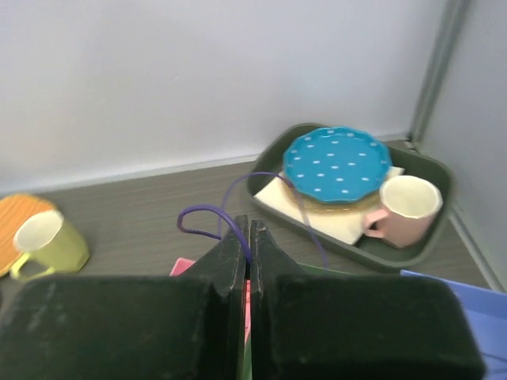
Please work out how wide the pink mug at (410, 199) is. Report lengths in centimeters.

8.2 centimeters

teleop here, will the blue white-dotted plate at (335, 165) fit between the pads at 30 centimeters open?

yes

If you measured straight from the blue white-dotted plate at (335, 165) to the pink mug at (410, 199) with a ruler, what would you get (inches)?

6.1 inches

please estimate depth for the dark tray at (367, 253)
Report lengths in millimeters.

470 millimeters

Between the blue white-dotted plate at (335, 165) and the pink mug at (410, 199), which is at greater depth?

the blue white-dotted plate

